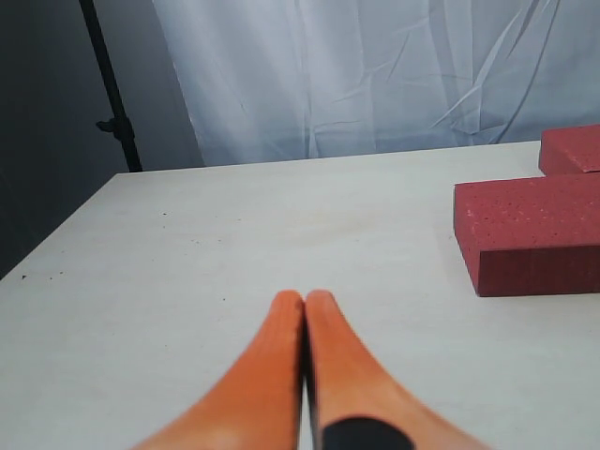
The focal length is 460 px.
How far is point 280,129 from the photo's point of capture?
0.77 metres

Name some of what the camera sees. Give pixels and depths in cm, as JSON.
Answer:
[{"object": "dark stand", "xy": [119, 120], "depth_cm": 78.3}]

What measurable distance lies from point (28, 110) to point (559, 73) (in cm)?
93.2

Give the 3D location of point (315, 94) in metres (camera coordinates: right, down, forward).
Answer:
(0.027, -0.174, 0.728)

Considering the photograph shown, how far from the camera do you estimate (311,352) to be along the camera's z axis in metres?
0.09

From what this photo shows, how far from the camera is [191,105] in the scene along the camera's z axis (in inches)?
30.56

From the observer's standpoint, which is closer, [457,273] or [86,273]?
[457,273]

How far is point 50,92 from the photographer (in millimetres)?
886

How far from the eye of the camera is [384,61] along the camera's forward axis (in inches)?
27.05

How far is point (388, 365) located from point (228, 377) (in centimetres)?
29.8

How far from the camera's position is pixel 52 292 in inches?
19.44

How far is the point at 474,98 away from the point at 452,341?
453 mm

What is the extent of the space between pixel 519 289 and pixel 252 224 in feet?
0.99

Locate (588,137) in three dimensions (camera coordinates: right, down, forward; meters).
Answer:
(0.330, -0.077, 0.532)

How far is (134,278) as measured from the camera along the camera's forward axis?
0.49 m

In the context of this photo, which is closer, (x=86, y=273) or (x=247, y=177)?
(x=86, y=273)

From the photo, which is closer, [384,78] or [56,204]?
[384,78]

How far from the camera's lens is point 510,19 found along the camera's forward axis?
0.64m
